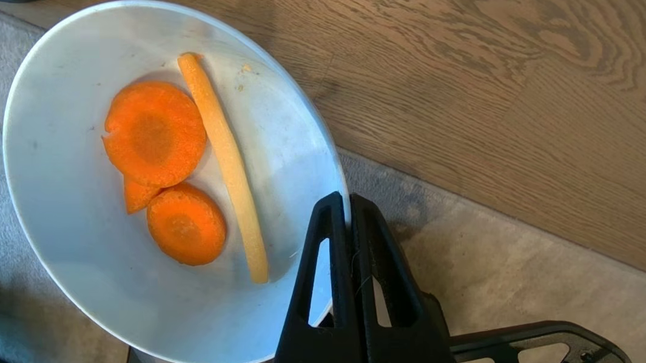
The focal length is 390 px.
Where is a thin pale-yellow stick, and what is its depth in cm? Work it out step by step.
Position in the image: (206, 100)
Edges: (190, 53), (267, 280)
Apparent size = sqrt((267 - 190)^2 + (280 - 53)^2) = 240 px
Real size: about 9.2 cm
Depth = focal length * real size / apparent size = 390 * 9.2 / 240 = 14.9 cm
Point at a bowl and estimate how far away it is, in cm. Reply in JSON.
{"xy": [198, 317], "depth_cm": 16.0}
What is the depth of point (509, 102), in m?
0.653
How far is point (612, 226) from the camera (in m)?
0.788
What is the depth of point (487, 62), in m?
0.618
